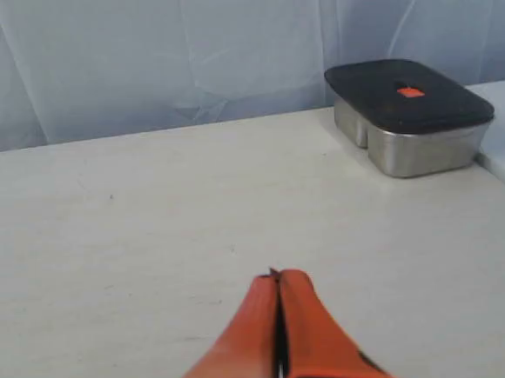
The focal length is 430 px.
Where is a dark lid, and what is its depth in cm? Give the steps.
Pixel: (405, 97)
Opposite edges: (340, 96), (477, 96)
Size in the image = 477 - 340 = 137 px
Real size ≈ 17.0 cm
Depth = focal length × real size / size in the image = 430 × 17.0 / 137 = 53.4 cm
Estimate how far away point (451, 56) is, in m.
0.793
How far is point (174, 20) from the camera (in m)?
0.639
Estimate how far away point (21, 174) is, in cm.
56.6
